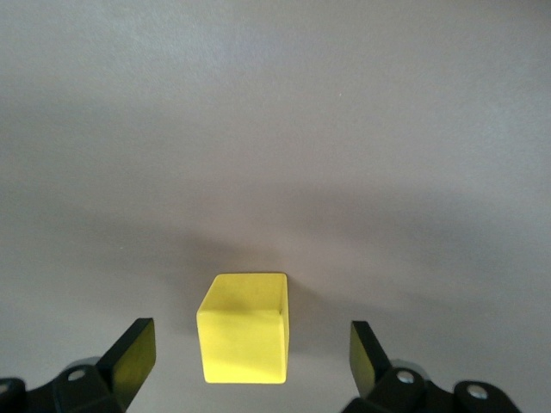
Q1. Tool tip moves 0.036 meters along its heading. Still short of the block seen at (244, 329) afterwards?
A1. No.

